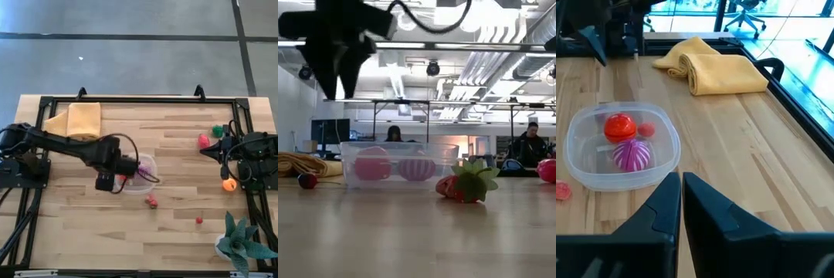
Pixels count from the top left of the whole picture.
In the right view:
Compute the distance along the gripper's forward axis from the finger tips to the red tomato located at x=620, y=126. A rough figure will do.
31 cm
Left or right of the claw is the red tomato located at x=620, y=126?
left
